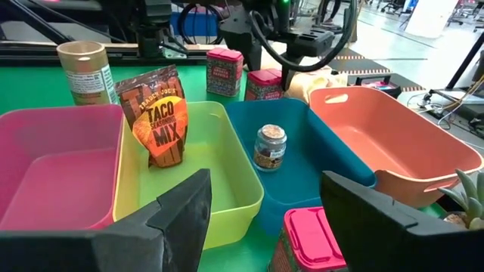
Imagine sliding the Taco Mix packet located at (150,93) to where the yellow bin located at (214,149) is: how far left/right, up/down and forward/back does it go, by the camera's axes? Use centimetres. Positive means right and up and forward. Answer in JSON.
Answer:
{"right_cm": 5.7, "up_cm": -6.4, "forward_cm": 9.1}
Is the Taco Mix packet located at (150,93) narrower than 10 cm or not? Answer in JSON.
Answer:
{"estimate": true}
